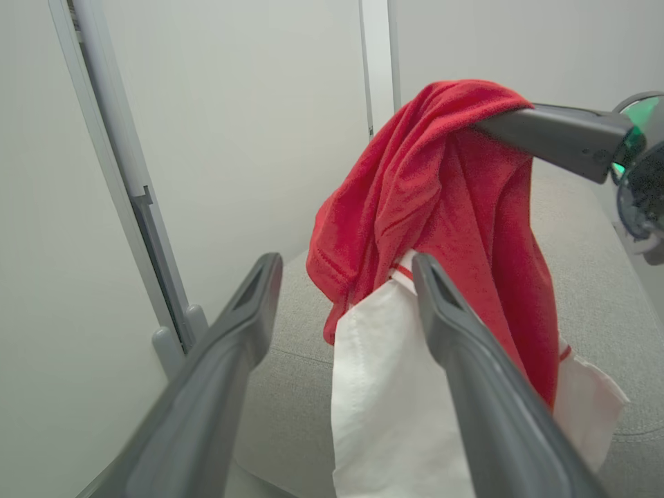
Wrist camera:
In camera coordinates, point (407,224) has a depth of 16 cm.
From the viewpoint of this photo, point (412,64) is 124 cm away.
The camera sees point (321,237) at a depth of 19 cm.
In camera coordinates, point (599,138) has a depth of 12 cm.
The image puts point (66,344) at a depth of 54 cm.
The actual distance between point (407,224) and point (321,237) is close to 5 cm.
